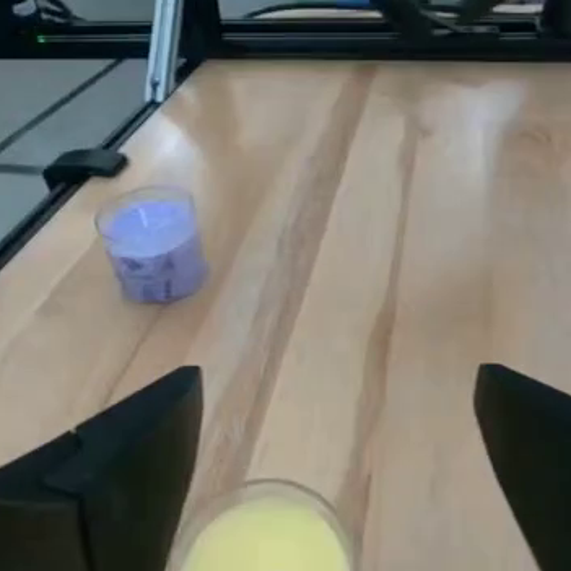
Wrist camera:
left or right from the gripper to the cup near <148, 220> = left
fingertip advance needed to reach the cup near <148, 220> (cm) = 17.5
